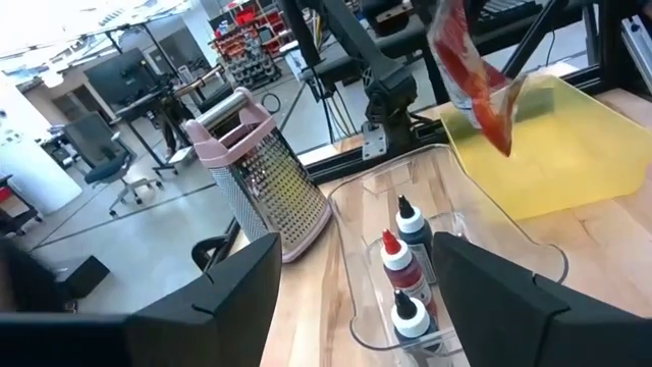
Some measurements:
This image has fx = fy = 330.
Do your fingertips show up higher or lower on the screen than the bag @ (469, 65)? lower
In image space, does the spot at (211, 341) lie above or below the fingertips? below
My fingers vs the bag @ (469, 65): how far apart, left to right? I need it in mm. right by 114 mm
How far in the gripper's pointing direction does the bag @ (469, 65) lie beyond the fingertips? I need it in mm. 216 mm
